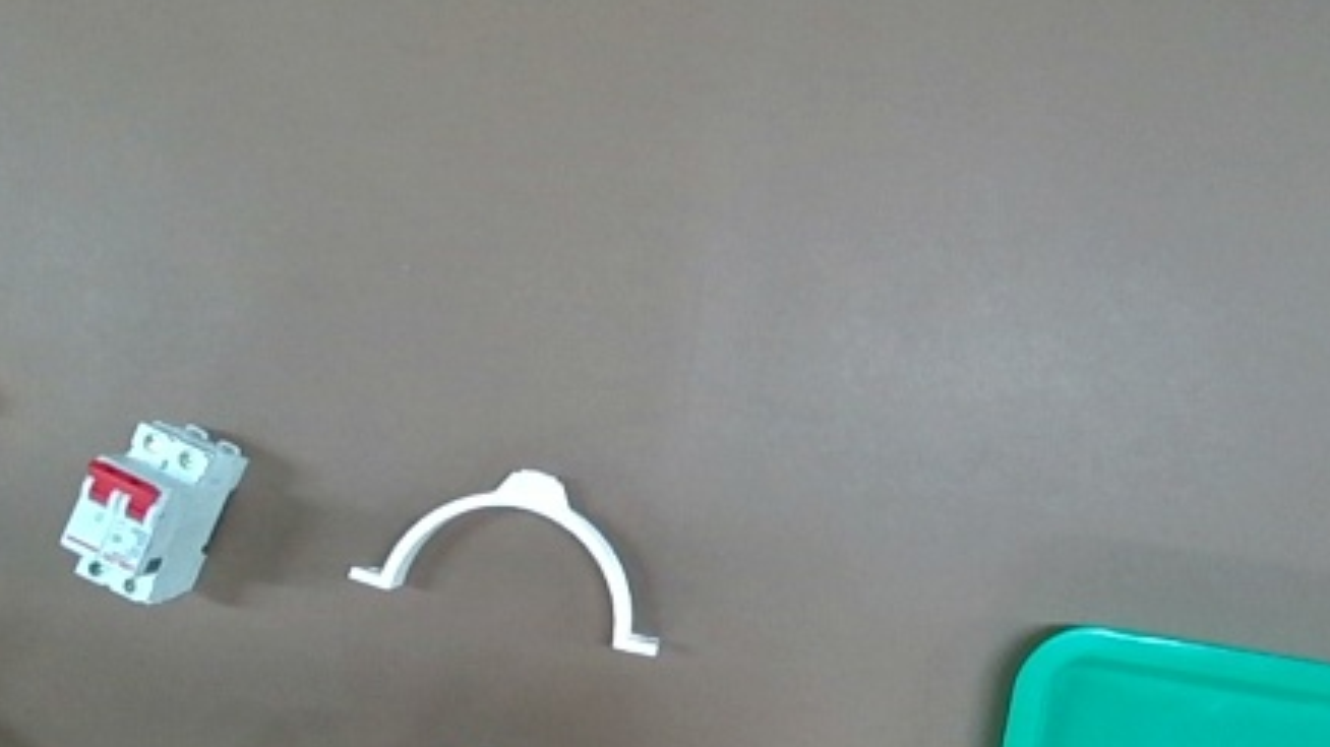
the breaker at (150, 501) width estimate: 6.4 cm
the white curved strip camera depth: 56.7 cm
